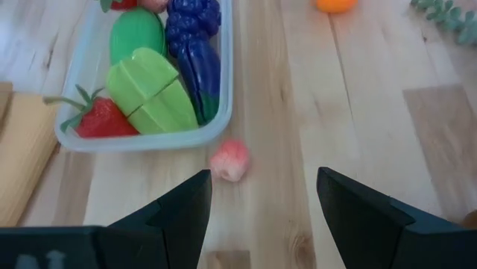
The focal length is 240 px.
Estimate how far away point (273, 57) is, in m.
0.23
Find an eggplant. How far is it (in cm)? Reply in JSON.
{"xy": [200, 75], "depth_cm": 18.8}
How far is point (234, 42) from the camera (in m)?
0.24
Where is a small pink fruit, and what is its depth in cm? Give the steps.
Position in the image: (229, 161)
Edges: (224, 178), (236, 140)
Span in the image = √((236 - 224)² + (178 - 140)²) = 40 px
Actual span ≈ 3.0 cm
Distance from the camera = focal length × actual span / span in the image = 240 × 3.0 / 40 = 18.0 cm
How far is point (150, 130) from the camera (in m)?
0.17
